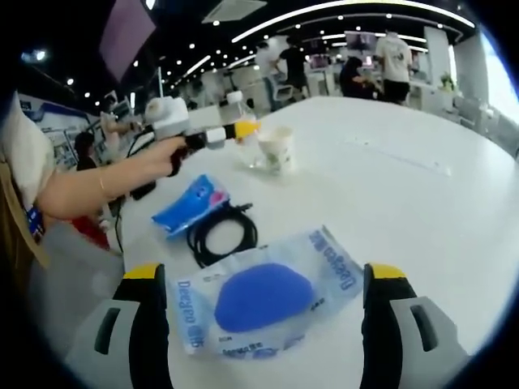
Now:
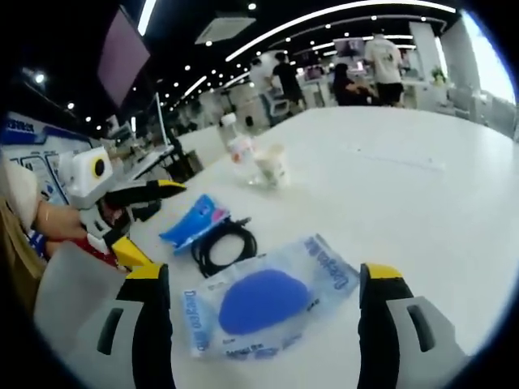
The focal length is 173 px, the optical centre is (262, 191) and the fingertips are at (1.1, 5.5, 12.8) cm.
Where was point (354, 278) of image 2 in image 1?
[361, 278]
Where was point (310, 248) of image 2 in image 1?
[315, 242]
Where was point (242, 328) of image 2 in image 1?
[241, 325]
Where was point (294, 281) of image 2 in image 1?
[298, 277]
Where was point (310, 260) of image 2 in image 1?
[315, 255]
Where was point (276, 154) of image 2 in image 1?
[283, 137]
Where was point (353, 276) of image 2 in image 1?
[360, 277]
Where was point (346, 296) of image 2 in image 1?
[352, 297]
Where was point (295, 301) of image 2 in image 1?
[298, 298]
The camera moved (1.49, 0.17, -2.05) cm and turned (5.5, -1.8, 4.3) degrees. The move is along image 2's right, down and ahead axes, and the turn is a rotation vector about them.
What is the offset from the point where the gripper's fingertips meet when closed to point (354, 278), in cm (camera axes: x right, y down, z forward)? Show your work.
Match in image 1: (361, 278)
Lens distortion: too large to triangulate
Depth: about 13.9 cm
Right of the camera: about 9.2 cm
Down from the camera: about 8.7 cm
From the fingertips = (right, down, depth) - fingertips = (9.2, 8.7, 13.9) - (1.1, 5.5, 12.8) = (8.1, 3.2, 1.1) cm
Would the fingertips close on that exact spot? no
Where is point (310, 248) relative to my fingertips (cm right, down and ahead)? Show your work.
Match in image 1: (315, 242)
Lens distortion: too large to triangulate
Depth: about 20.8 cm
Right of the camera: about 6.1 cm
Down from the camera: about 7.4 cm
From the fingertips = (right, down, depth) - fingertips = (6.1, 7.4, 20.8) - (1.1, 5.5, 12.8) = (5.0, 1.9, 8.0) cm
Would the fingertips close on that exact spot? no
